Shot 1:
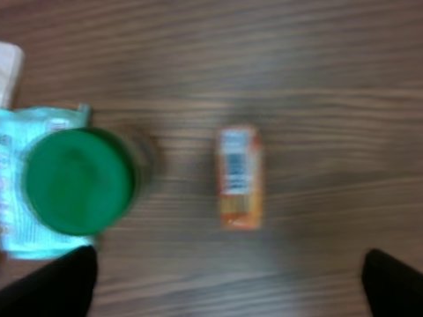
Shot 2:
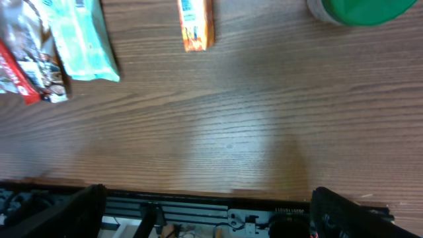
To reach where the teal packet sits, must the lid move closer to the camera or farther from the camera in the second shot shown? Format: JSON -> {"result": "farther"}
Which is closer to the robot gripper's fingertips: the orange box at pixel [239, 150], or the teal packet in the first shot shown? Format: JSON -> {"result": "orange box"}
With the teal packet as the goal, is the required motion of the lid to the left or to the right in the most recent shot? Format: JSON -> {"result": "left"}
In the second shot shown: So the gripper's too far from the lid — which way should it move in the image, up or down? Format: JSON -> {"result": "up"}
